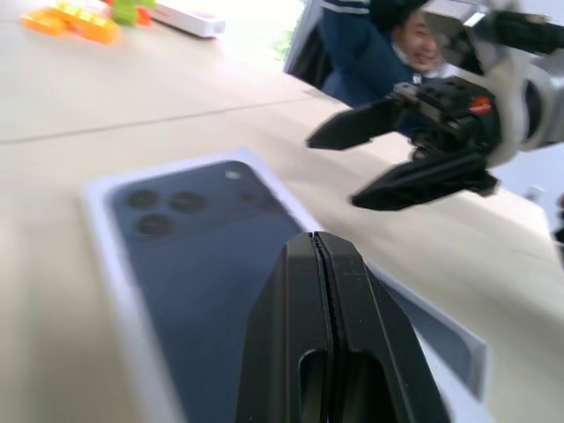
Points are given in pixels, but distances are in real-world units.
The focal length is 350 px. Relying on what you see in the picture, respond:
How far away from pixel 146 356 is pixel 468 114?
215 mm

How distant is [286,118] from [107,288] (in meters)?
0.320

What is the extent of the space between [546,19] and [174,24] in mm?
549

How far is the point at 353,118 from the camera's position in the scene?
0.830 ft

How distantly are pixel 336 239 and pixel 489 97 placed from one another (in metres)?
0.182

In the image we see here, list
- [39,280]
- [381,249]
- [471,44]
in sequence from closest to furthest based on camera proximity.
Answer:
[39,280]
[471,44]
[381,249]

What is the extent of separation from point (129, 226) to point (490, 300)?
257mm

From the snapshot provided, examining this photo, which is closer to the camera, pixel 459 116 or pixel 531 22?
pixel 531 22

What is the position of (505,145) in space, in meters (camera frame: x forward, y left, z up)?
(0.212, -0.138, 0.042)

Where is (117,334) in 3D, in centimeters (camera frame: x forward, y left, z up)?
(14.0, 6.6, -4.9)

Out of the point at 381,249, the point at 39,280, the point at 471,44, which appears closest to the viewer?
the point at 39,280

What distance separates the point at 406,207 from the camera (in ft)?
0.699

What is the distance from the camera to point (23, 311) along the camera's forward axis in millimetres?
138

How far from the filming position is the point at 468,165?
8.03 inches

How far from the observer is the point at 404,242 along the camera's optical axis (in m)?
0.280

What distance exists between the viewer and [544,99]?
0.684ft

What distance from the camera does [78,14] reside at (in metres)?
0.397

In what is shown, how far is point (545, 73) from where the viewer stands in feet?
0.683

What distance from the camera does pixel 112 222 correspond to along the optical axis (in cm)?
18.4

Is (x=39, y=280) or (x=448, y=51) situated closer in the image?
(x=39, y=280)

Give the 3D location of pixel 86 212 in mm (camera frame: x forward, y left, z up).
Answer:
(186, 105, 0)

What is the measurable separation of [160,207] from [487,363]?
21.3 cm
